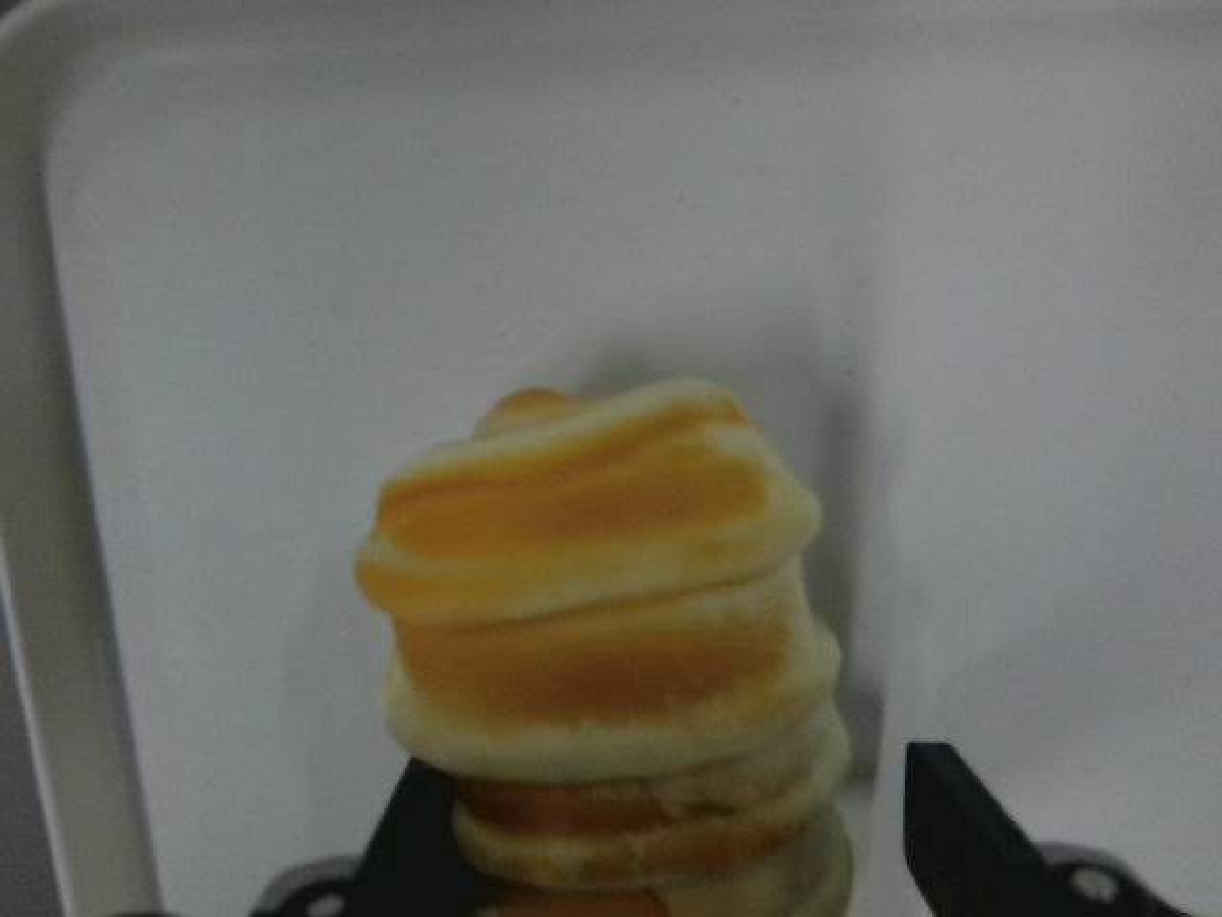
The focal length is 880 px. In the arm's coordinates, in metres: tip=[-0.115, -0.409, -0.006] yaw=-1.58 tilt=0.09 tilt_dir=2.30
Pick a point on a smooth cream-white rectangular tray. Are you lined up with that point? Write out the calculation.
Smooth cream-white rectangular tray: at (302, 228)
Going straight down, the gripper lands at: (682, 784)
Offset right in the image ≈ -0.060 m
Offset up in the image ≈ 0.098 m
Image right, in the arm's axes = (cos(yaw), sin(yaw)) = (cos(-1.58), sin(-1.58)) = (-0.009, -1.000)
Image up, in the arm's axes = (-sin(yaw), cos(yaw)) = (1.000, -0.009)
Move = offset right × image right + offset up × image up = -0.060 × (-0.009, -1.000) + 0.098 × (1.000, -0.009) = (0.099, 0.059) m
Target = tip + move = (-0.115, -0.409) + (0.099, 0.059) = (-0.016, -0.350) m
Length of the move = √(0.099² + 0.059²) = 0.115 m
Lined up (within 0.02 m)? 0.115 ≥ 0.02, so no
